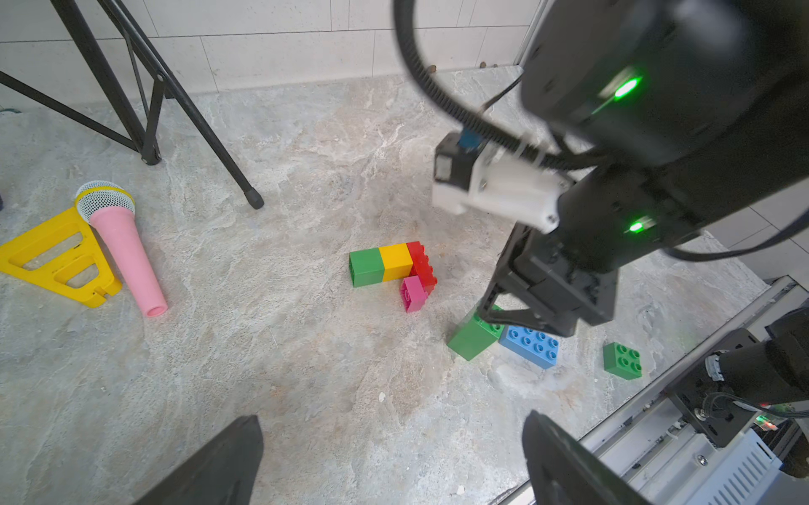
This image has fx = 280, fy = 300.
> Before grasping the pink microphone near column 127, row 254, should you move the gripper right? Yes or no?
No.
> Teleop check — nudging the hand 5 inches forward, would it still be short of the yellow triangle near column 98, row 269? Yes or no?
Yes.
> State the distance between the gripper fingertips and the green end brick near column 365, row 267. Report lengths in inches. Reply in plain English.
Straight-line range from the fingertips to the green end brick near column 365, row 267: 9.9 inches.
> How far does the hand need to go straight ahead to be even with the pink brick near column 412, row 294, in inches? Use a full sentence.
Counting only the direction the gripper points, the pink brick near column 412, row 294 is ahead of the jaw tips by 8.7 inches.
> Looking at this frame, how far are the fingertips from the red brick near column 421, row 263, in inches? Use a full sentence.
The gap between the jaw tips and the red brick near column 421, row 263 is about 10.6 inches.
> What's the straight-line gap from fingertip to the yellow brick near column 396, row 263, in inches? Use a full sentence.
From the end effector fingertips to the yellow brick near column 396, row 263 it is 10.2 inches.
> What lateral offset separates the pink brick near column 412, row 294 from the gripper's fingertips, in inches? Use a full sentence.
The TCP must translate sideways to align with the pink brick near column 412, row 294, by 0.9 inches to the right.
